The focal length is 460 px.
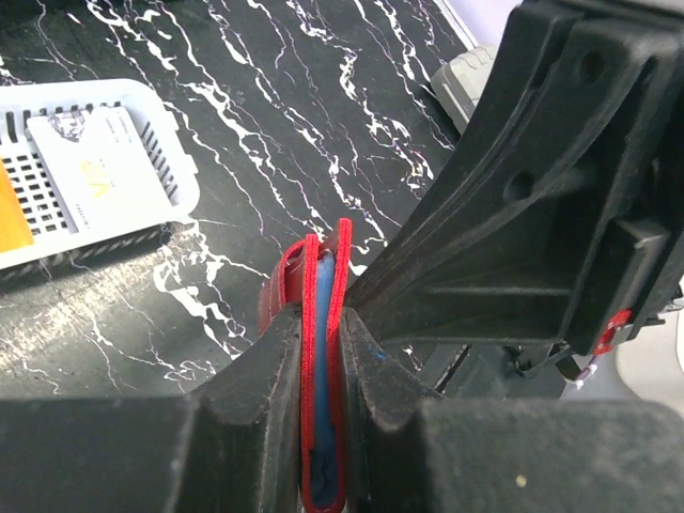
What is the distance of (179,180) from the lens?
1.069ft

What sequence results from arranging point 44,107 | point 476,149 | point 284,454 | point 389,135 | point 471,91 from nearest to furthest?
point 284,454 < point 476,149 < point 44,107 < point 389,135 < point 471,91

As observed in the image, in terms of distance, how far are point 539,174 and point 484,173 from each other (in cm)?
1.9

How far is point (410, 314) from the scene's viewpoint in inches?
6.25

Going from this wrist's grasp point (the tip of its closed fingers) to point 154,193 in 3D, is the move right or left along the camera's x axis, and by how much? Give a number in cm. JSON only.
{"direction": "left", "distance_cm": 12.7}

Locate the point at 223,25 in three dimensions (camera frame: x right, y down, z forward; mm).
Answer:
(-111, -218, 431)

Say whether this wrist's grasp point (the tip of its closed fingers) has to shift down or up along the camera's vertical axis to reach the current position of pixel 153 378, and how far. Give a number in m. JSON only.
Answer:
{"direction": "down", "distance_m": 0.065}

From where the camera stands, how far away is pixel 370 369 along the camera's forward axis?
0.299 ft

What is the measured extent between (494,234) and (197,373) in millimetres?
252

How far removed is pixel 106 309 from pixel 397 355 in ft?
0.82

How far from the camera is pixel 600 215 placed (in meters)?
0.13

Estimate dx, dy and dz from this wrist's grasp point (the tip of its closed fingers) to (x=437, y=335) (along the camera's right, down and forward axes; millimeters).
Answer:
(41, 9, 16)

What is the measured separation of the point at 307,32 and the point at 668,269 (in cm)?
44.5

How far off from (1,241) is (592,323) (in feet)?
1.00

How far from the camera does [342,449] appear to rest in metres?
0.11

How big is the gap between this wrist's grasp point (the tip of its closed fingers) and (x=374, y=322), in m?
0.02

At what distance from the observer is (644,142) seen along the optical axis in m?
0.12

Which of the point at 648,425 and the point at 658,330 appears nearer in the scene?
the point at 648,425

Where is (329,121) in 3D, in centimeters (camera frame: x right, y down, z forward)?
(-1.3, -13.6, 46.8)

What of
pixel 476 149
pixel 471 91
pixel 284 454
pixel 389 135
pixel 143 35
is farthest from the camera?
pixel 471 91

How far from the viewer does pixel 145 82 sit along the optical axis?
1.217 feet

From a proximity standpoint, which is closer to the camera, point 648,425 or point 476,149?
point 648,425

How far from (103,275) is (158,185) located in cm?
7.4

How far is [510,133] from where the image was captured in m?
0.14

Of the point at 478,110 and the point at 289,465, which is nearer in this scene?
the point at 289,465

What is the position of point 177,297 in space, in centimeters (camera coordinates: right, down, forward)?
(-12.1, 3.0, 33.5)

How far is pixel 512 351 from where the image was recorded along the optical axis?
20.28 inches
